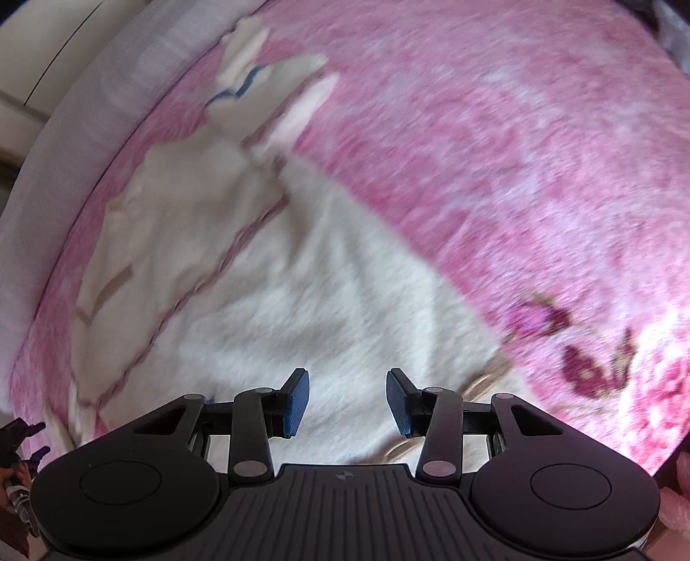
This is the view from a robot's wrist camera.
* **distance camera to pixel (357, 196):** 0.273 metres
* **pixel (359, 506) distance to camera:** 0.048 metres
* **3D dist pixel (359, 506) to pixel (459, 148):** 0.279 metres
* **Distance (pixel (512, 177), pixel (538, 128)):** 0.066 metres
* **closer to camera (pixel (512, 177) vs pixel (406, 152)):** pixel (512, 177)
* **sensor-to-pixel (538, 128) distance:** 0.222 metres
